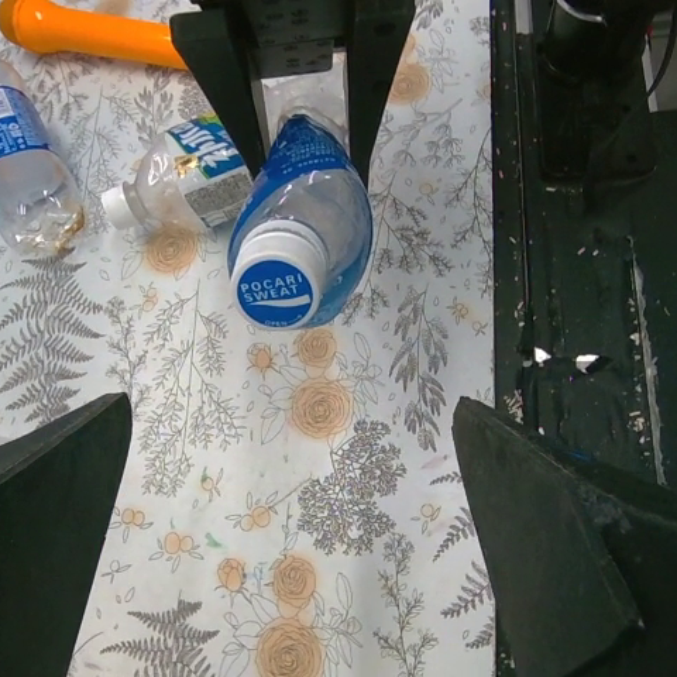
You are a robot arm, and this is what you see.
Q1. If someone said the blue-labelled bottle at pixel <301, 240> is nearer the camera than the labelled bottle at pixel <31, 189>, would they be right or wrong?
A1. Right

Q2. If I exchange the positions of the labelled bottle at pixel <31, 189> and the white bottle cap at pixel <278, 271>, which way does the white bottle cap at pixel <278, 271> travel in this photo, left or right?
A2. Left

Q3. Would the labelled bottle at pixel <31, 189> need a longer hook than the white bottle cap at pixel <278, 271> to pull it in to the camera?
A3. Yes

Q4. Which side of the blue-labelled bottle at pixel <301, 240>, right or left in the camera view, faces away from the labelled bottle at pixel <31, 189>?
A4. Right

